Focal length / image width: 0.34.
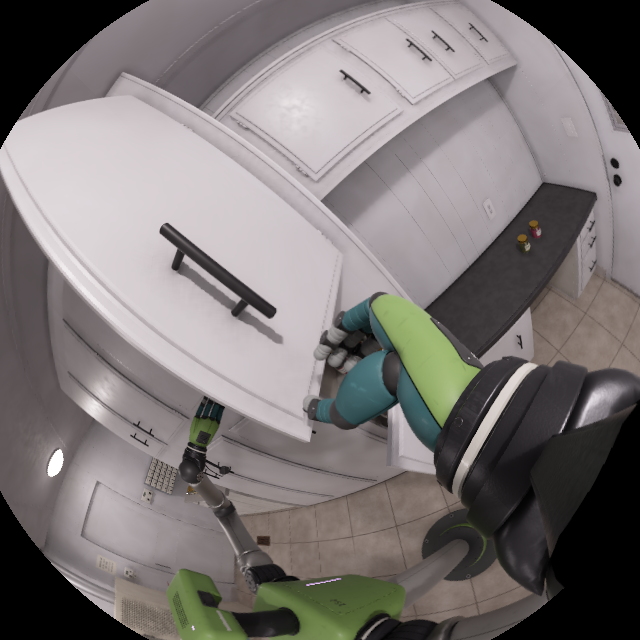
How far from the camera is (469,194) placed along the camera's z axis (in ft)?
2.94

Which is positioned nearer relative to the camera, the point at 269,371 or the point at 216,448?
the point at 269,371

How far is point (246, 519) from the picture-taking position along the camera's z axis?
201.7 centimetres

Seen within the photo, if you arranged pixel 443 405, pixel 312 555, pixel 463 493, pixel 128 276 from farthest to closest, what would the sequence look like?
pixel 312 555
pixel 128 276
pixel 443 405
pixel 463 493

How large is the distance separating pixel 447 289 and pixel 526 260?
0.54 metres

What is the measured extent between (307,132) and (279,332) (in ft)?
2.17

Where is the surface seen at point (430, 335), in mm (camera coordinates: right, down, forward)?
(49, 7, 88)

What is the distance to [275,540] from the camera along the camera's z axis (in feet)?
4.98

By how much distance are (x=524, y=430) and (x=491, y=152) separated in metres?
1.59

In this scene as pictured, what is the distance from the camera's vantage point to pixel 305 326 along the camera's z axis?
0.889 feet

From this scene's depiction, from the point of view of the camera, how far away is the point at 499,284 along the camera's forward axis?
88.2 cm

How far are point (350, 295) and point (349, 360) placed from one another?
0.36 metres

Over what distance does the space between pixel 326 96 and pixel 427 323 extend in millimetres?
797

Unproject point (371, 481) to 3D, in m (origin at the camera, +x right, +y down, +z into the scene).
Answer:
(0.391, 1.226, 1.313)

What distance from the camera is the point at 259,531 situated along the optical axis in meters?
1.74

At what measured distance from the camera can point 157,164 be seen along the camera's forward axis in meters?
0.20

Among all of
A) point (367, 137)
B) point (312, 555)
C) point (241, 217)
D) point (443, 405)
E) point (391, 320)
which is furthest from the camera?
point (312, 555)

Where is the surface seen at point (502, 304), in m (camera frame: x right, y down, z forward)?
(0.905, -0.077, 0.818)

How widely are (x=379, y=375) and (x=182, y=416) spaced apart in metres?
0.99

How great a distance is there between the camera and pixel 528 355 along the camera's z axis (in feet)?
3.10

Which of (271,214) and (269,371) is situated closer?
(269,371)

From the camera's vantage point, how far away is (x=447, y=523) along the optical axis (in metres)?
0.77

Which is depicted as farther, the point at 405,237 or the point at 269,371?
the point at 405,237
